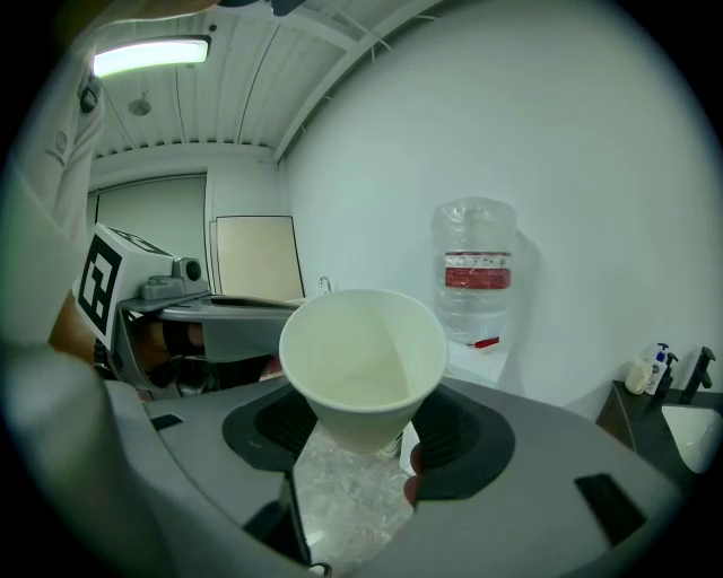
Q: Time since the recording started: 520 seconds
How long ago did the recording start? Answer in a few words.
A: 520 seconds ago
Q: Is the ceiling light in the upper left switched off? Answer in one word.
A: No
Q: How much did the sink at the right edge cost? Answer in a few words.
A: Can't tell from the photo.
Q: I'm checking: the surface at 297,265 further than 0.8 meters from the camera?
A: Yes.
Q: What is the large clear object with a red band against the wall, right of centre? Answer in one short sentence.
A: It is a large plastic water bottle.
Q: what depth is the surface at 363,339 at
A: Close to 0.09 meters.
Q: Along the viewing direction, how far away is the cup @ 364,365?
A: It's roughly 0.09 meters from the lens.
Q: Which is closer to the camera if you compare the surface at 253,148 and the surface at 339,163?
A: That would be the surface at 339,163.
